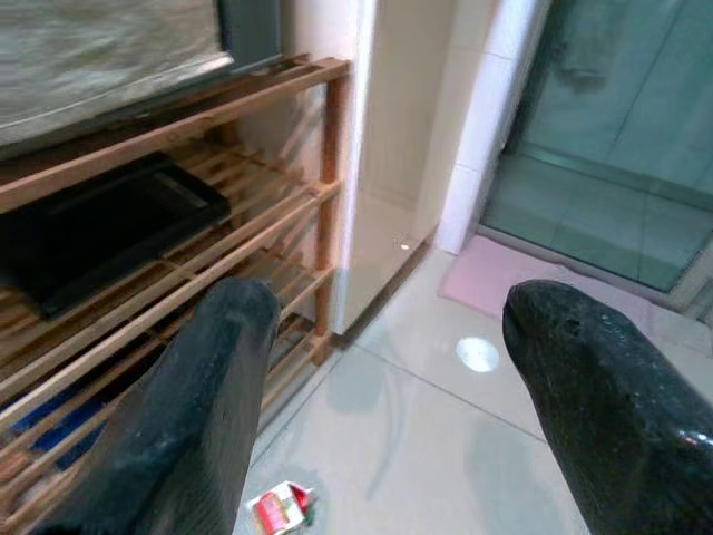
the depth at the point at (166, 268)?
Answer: 56 cm
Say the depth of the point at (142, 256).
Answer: 52 cm
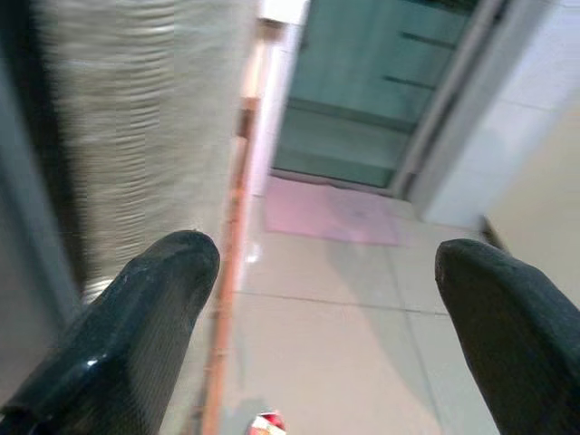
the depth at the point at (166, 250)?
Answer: 8 cm
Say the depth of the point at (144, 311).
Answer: 6 cm
